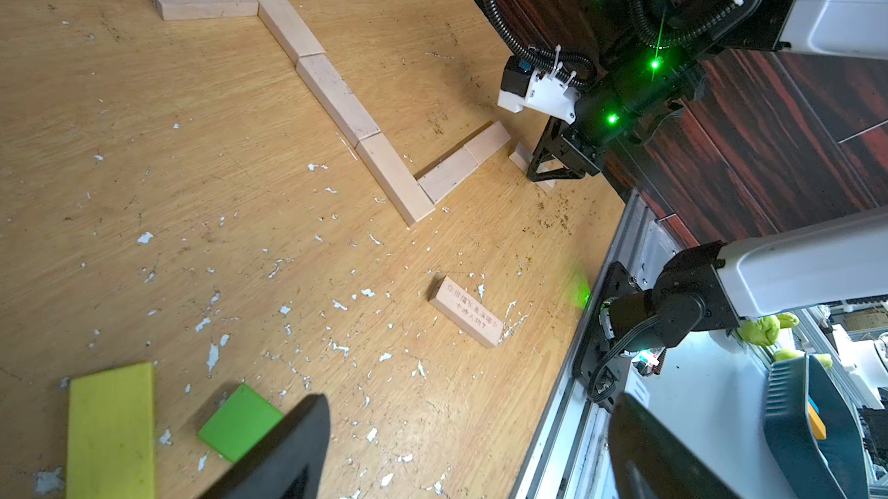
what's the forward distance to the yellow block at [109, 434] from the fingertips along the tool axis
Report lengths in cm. 3.8 cm.
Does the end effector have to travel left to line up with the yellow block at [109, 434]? yes
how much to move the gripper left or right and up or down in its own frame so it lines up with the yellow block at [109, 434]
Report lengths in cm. Left: 17.2 cm, then down: 7.1 cm.
